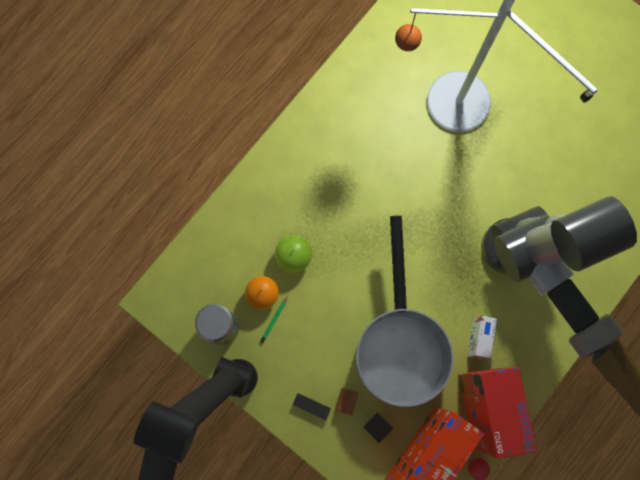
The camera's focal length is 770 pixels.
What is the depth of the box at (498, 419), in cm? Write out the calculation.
Actual size: about 13.9 cm
Edge pixels: (488, 369), (506, 456)
Size in pixels = sqrt((506 - 488)^2 + (456 - 369)^2) = 89 px
Distance = focal length * actual size / size in pixels = 770 * 13.9 / 89 = 120.3 cm
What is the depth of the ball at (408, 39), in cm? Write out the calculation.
Actual size: about 4.1 cm
Edge pixels: (408, 24), (408, 51)
Size in pixels = 51 - 24 = 27 px
Distance = focal length * actual size / size in pixels = 770 * 4.1 / 27 = 116.9 cm
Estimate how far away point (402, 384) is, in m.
1.43
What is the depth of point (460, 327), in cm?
145.5
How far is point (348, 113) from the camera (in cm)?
153.1
